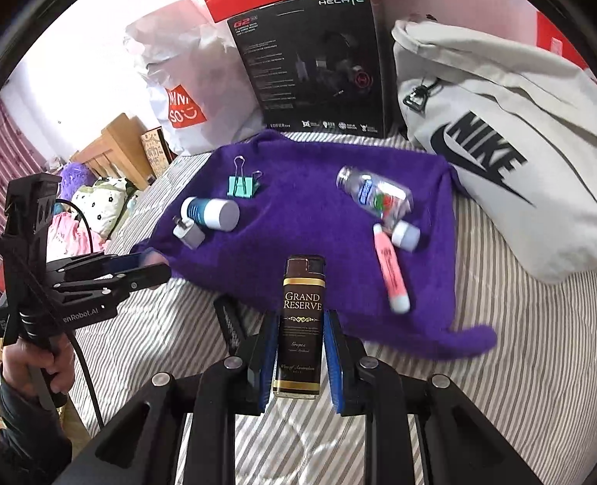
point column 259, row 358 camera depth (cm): 7.9
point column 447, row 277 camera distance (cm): 15.3
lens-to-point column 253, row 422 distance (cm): 15.3
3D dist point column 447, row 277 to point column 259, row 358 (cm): 14.8
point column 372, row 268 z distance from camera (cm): 20.6
